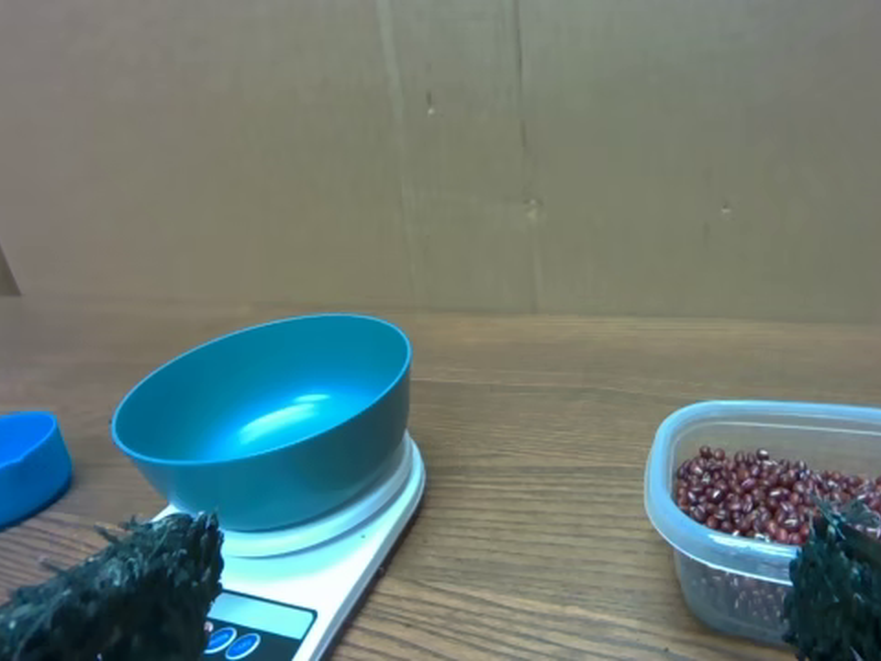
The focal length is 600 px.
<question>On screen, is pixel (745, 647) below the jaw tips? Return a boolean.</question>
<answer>True</answer>
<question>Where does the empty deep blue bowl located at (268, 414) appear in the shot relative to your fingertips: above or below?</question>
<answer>Above</answer>
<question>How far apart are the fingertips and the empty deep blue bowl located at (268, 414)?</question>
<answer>14 in</answer>
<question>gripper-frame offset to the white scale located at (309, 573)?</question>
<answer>4 in left / 7 in down / 6 in forward</answer>
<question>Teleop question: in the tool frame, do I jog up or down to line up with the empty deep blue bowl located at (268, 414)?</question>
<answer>Down</answer>
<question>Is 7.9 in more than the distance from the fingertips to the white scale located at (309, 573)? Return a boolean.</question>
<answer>False</answer>
